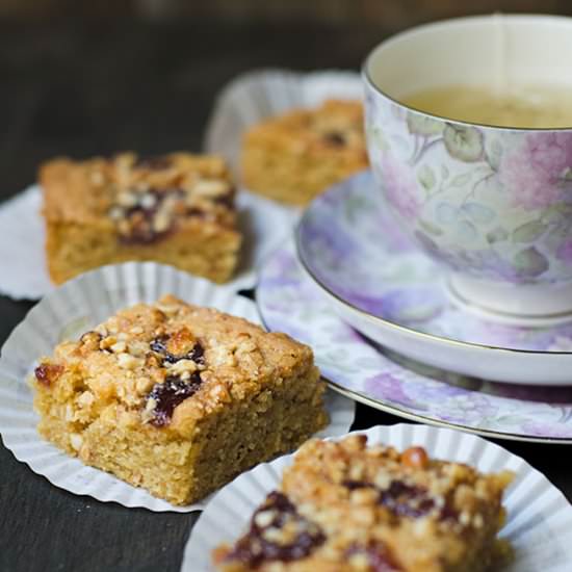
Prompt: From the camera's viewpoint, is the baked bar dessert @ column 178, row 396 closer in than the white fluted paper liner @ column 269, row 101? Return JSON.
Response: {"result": true}

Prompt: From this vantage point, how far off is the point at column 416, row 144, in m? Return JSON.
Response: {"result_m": 0.381}

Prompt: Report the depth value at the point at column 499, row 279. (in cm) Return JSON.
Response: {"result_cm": 39.5}

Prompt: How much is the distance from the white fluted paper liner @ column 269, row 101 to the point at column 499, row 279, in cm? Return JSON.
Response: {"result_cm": 20.4}

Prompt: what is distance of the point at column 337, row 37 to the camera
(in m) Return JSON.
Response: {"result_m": 0.648}

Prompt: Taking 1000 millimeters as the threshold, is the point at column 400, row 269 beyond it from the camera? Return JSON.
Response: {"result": false}

